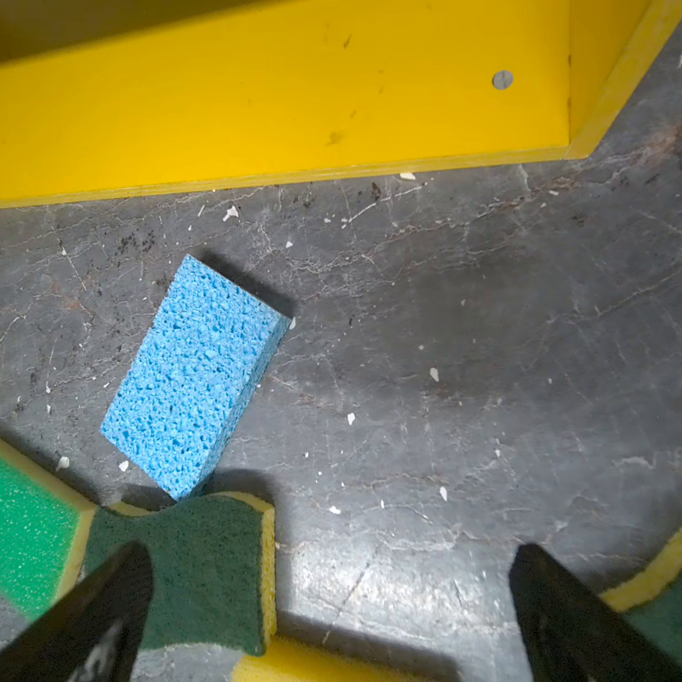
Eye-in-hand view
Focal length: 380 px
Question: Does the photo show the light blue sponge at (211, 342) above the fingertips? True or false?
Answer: True.

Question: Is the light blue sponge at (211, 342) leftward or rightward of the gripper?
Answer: left

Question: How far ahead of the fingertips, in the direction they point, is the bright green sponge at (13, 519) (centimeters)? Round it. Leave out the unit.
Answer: 11

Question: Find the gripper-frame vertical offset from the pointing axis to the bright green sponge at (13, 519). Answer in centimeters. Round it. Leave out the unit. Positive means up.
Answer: -12

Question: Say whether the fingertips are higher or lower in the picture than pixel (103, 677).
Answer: Higher.

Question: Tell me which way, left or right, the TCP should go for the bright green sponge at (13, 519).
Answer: left

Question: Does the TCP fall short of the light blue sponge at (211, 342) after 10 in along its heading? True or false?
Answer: False.

